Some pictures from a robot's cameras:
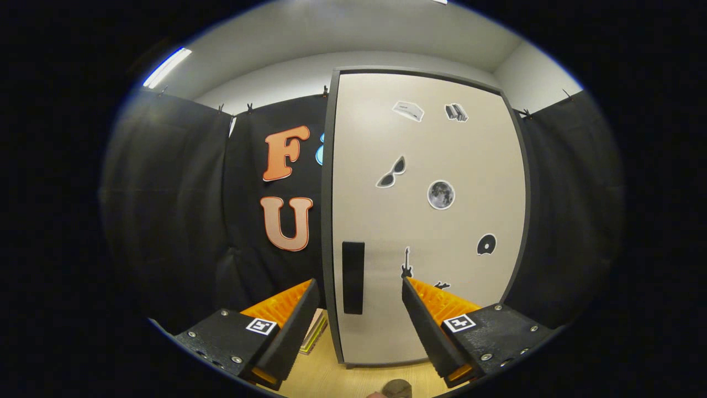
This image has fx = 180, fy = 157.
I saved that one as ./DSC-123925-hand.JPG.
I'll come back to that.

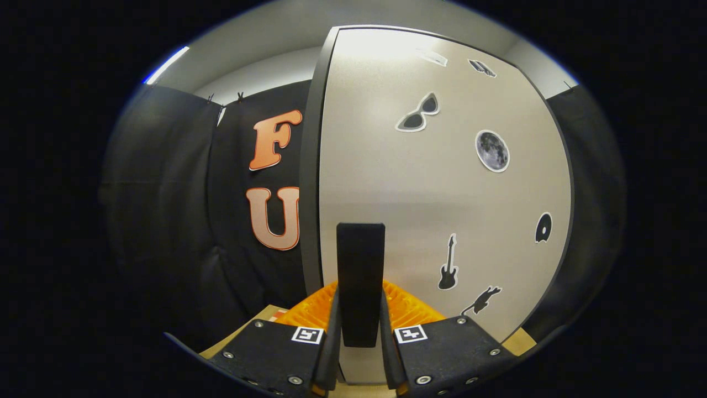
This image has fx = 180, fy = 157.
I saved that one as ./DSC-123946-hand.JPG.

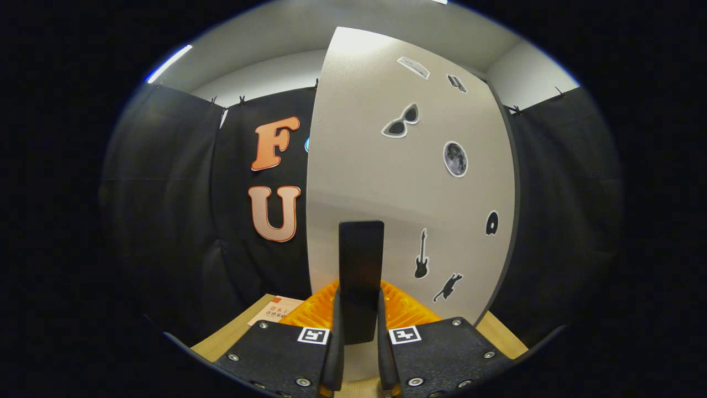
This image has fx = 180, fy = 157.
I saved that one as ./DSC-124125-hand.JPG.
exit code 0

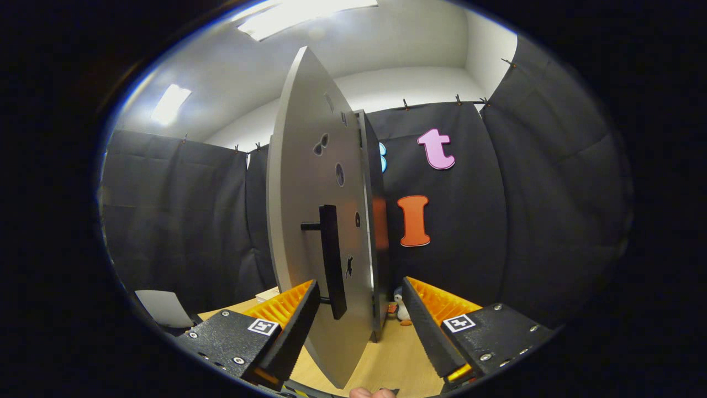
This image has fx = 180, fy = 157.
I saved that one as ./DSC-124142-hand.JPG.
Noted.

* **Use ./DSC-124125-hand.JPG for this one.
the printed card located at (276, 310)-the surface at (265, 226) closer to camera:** the printed card located at (276, 310)
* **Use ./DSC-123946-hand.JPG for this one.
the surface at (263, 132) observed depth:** 0.74 m
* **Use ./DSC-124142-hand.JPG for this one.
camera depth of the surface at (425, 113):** 0.97 m
